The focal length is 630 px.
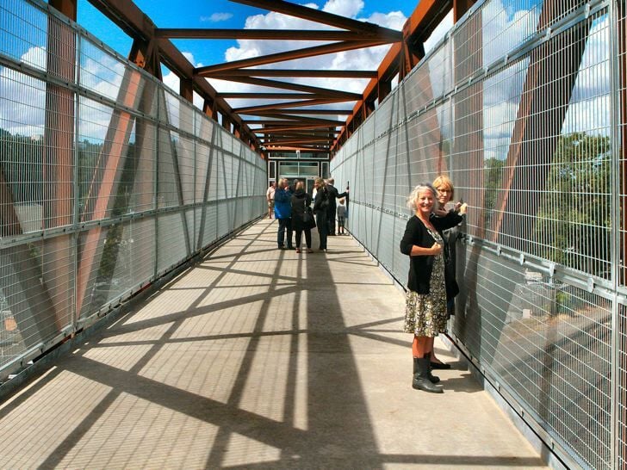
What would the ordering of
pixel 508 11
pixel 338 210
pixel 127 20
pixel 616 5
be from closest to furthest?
1. pixel 616 5
2. pixel 508 11
3. pixel 127 20
4. pixel 338 210

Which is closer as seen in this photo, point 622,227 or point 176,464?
point 622,227

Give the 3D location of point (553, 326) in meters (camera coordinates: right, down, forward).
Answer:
(1.23, 0.47, 3.22)

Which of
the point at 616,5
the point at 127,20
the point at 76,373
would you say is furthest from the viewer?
the point at 127,20

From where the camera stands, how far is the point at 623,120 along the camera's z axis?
8.14 feet

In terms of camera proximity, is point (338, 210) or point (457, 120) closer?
point (457, 120)

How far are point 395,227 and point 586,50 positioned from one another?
6077mm

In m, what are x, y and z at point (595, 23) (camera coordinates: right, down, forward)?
(1.23, -0.92, 2.74)

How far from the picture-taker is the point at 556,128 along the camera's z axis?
3.12 meters

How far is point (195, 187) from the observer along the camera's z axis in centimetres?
1190

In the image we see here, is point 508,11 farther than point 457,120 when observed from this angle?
No

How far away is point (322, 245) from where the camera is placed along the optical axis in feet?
46.5

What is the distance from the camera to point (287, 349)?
222 inches

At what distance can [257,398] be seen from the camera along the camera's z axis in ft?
14.2

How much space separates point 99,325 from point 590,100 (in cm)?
517

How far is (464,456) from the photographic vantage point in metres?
3.40

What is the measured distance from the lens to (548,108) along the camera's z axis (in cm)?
325

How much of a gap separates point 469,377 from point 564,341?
1.91 m

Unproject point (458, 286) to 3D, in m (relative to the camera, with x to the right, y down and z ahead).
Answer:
(1.22, 0.43, 5.30)

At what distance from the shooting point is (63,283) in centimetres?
533

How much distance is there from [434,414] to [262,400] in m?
1.15

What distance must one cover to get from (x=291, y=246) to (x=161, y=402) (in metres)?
10.6

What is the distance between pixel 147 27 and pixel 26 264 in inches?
255
